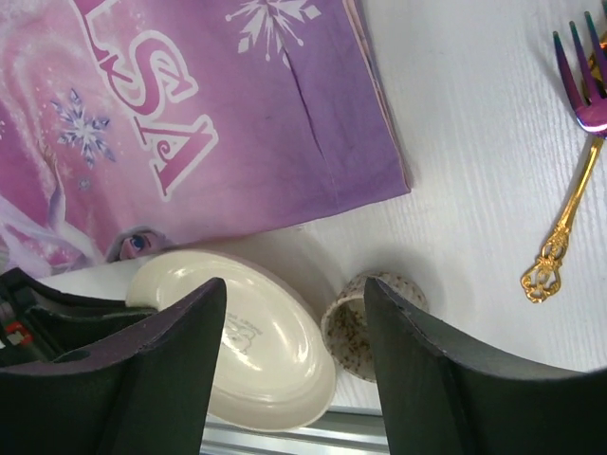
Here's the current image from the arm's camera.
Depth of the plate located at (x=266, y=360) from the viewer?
Close to 34.9 cm.

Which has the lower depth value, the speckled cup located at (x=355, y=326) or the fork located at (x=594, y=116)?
The fork sits closer.

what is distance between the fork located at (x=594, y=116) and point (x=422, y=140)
Approximately 8.2 cm.

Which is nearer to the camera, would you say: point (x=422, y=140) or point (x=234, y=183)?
Point (x=422, y=140), I think.

